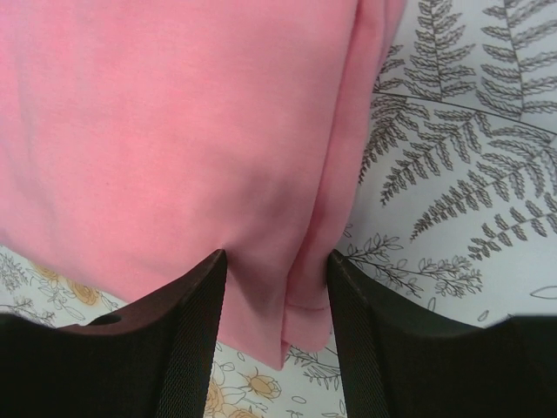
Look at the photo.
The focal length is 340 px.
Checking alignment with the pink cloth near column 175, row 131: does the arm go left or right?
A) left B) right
A)
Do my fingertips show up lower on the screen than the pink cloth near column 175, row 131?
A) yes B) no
A)
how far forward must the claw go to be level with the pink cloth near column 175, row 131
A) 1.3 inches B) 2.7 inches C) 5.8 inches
A)
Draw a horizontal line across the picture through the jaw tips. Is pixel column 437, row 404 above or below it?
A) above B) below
B)
